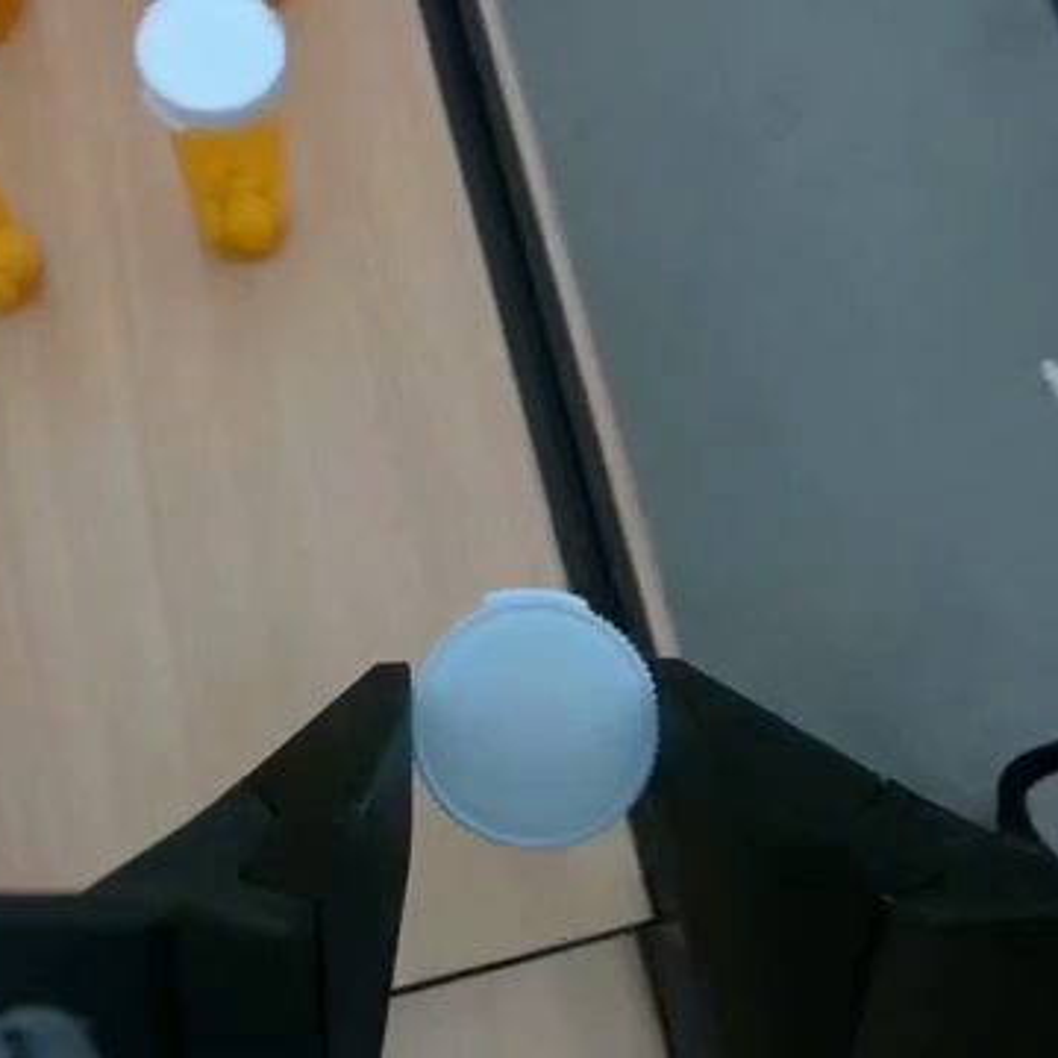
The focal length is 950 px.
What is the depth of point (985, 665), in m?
1.141
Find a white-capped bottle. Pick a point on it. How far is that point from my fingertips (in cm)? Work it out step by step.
Where the fingertips would meet: at (521, 693), depth ≈ 10.9 cm
White-capped bottle: at (533, 721), depth ≈ 9.9 cm
Forward = object depth - fingertip depth = 9.9 - 10.9 = -1.0 cm
Right of the fingertips ≈ 0.0 cm
Down from the fingertips ≈ 0.1 cm
Straight-line distance = sqrt(forward^2 + right^2 + down^2) = sqrt((-1.0)^2 + 0.0^2 + 0.1^2) = 1.0 cm
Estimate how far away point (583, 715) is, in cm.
9.9
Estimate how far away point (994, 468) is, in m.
1.192
